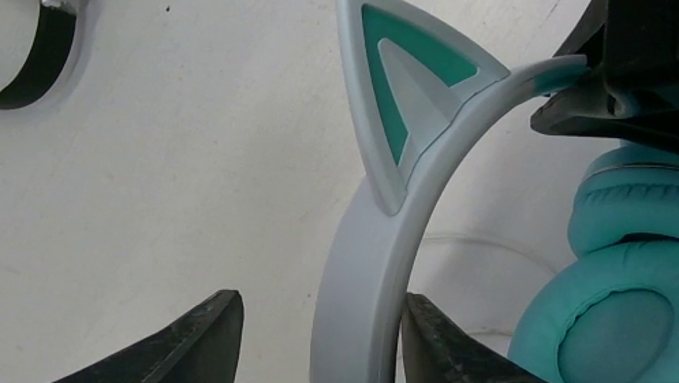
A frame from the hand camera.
If the hand sits mid-frame, which side of it, left or right, has more room to spare because of the padded cups? -> left
Which should a helper touch first if told to work through the objects from right to left in this photo, the padded cups or the headband? -> the padded cups
